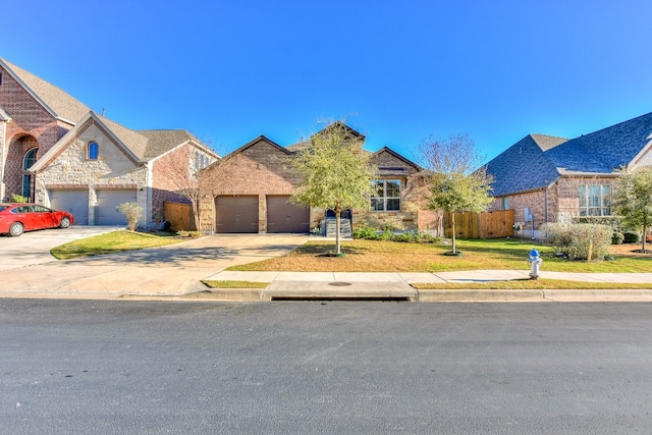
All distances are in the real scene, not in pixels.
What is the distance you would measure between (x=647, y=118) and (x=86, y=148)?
37388 mm

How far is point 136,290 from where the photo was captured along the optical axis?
8336 mm

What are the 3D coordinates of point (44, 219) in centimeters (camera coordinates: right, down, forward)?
(-1578, 11, 1905)

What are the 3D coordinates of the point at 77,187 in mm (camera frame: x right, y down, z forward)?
(-16196, -1929, 22203)

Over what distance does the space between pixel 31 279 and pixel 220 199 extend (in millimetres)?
12684

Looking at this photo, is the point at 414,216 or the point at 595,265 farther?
the point at 414,216

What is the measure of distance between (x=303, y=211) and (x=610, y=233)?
15.2m

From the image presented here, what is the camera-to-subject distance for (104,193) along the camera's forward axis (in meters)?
22.3

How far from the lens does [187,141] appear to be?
1014 inches

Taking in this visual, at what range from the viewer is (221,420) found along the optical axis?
3.05 meters

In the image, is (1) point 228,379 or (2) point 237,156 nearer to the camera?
(1) point 228,379

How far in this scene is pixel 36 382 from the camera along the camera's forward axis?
3756 mm

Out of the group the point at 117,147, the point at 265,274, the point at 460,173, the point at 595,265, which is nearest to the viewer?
the point at 265,274

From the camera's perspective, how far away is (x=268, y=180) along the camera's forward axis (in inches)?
834

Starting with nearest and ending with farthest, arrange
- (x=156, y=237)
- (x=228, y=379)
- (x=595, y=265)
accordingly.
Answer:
(x=228, y=379) < (x=595, y=265) < (x=156, y=237)

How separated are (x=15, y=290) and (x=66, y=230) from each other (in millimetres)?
13767

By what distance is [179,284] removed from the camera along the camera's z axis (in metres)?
8.83

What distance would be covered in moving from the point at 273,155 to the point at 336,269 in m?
12.1

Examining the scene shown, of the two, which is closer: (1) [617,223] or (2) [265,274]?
(2) [265,274]

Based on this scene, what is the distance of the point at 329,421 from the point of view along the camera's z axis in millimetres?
3043

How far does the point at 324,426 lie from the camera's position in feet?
9.73

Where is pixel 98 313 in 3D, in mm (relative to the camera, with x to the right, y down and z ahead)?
(-4446, 1870, 6641)

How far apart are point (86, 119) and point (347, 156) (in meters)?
19.4
